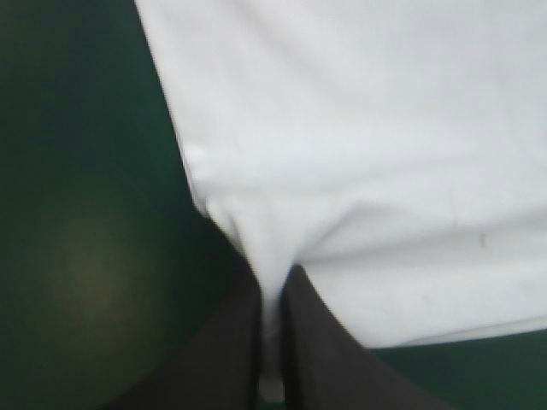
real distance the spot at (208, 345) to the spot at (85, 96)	121 mm
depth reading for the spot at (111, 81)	161 mm
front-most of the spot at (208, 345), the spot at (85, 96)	the spot at (208, 345)
